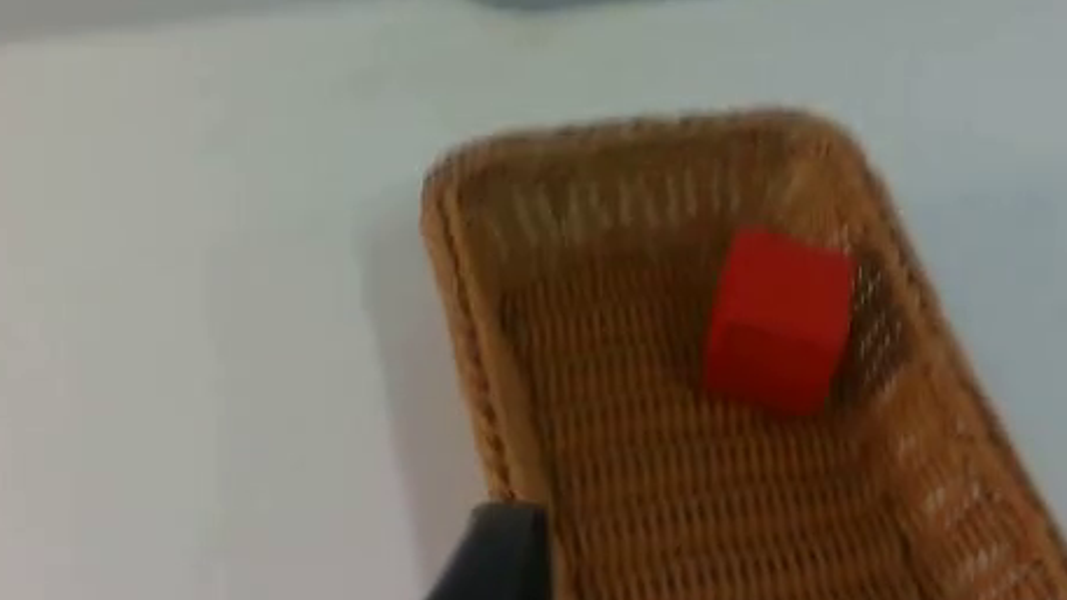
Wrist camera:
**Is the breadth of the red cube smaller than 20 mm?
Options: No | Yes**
No

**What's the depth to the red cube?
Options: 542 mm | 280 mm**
542 mm

